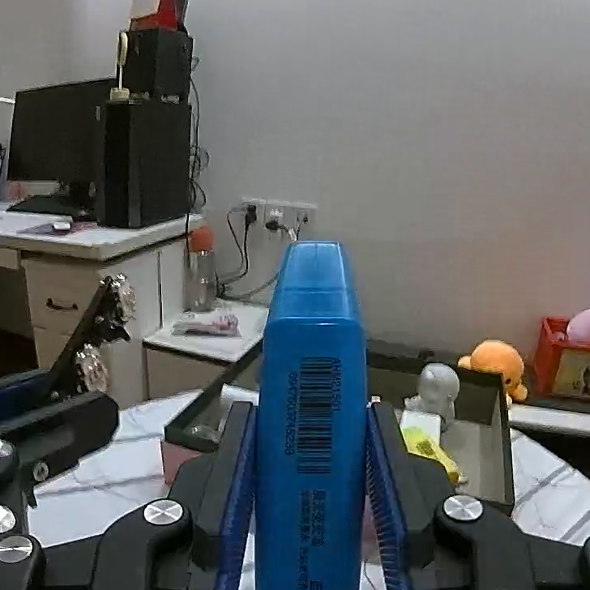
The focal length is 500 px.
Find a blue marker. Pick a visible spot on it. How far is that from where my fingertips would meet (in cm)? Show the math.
Where the fingertips would meet: pixel (312, 430), depth ≈ 12.9 cm
Blue marker: pixel (310, 433), depth ≈ 10.5 cm
Forward = object depth - fingertip depth = 10.5 - 12.9 = -2.4 cm
Right of the fingertips ≈ -0.1 cm
Down from the fingertips ≈ -0.6 cm
Distance = sqrt(forward^2 + right^2 + down^2) = sqrt((-2.4)^2 + (-0.1)^2 + (-0.6)^2) = 2.5 cm
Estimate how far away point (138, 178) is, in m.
1.30
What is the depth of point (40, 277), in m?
1.20
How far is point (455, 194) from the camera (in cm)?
136.9
